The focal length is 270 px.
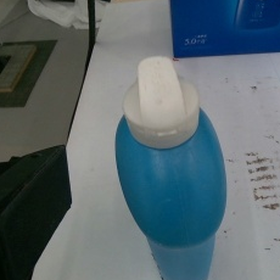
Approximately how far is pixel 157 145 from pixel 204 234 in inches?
1.91

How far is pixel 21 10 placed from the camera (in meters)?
2.108

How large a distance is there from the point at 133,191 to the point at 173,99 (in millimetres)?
46

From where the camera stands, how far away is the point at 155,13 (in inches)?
20.86

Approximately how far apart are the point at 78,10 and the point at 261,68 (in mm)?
1655

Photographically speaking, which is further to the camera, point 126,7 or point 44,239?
point 126,7

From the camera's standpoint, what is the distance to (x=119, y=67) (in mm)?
438

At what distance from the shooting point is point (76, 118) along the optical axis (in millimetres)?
381

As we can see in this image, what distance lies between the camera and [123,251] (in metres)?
0.258

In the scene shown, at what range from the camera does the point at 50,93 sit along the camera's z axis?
1455 millimetres

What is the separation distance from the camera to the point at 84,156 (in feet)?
1.108

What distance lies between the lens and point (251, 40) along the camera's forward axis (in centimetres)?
39.4

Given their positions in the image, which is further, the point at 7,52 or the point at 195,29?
the point at 7,52

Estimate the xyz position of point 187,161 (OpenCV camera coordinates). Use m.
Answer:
(0.021, 0.009, 0.112)

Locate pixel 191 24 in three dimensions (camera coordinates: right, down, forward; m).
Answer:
(0.077, -0.170, 0.384)

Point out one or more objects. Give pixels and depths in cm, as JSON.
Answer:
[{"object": "bottle", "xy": [172, 178], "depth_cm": 11.1}]

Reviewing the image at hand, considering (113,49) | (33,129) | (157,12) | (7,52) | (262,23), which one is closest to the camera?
(262,23)

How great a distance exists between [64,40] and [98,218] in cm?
169.3
